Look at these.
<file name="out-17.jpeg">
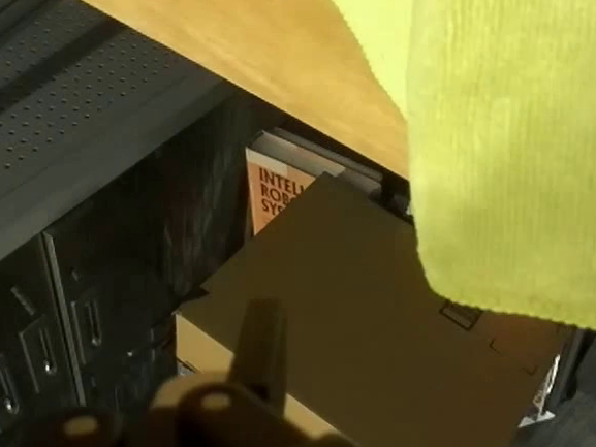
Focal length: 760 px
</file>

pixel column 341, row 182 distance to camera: 36.1 inches
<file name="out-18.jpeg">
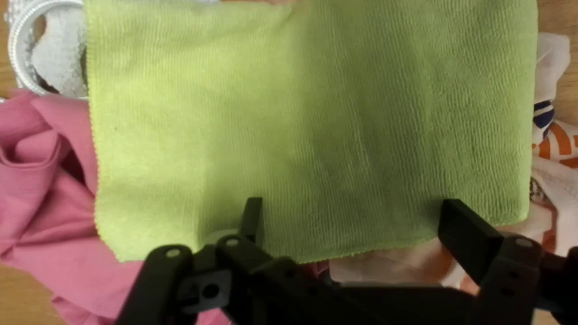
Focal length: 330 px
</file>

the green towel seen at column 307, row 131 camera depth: 6.8 inches
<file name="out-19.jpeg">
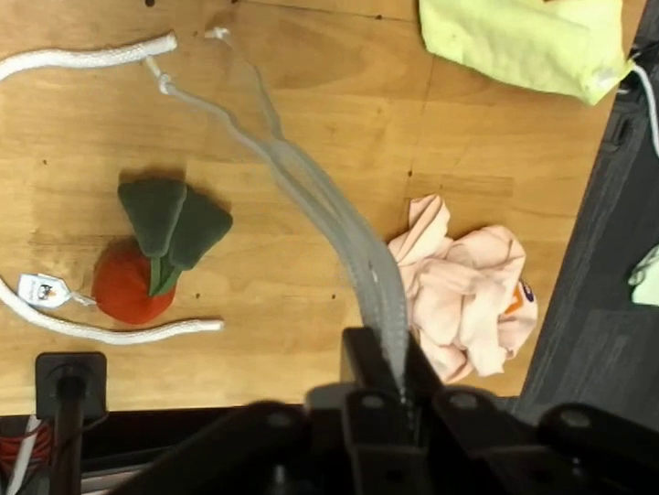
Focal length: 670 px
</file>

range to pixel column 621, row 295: 87.5 inches
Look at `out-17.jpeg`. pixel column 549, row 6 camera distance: 5.9 inches
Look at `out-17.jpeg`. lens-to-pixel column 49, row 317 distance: 52.1 inches
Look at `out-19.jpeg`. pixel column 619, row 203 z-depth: 82.6 inches
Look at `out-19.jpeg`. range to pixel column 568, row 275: 83.9 inches
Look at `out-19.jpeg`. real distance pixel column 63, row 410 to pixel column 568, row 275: 69.6 inches
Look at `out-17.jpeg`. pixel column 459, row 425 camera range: 28.5 inches
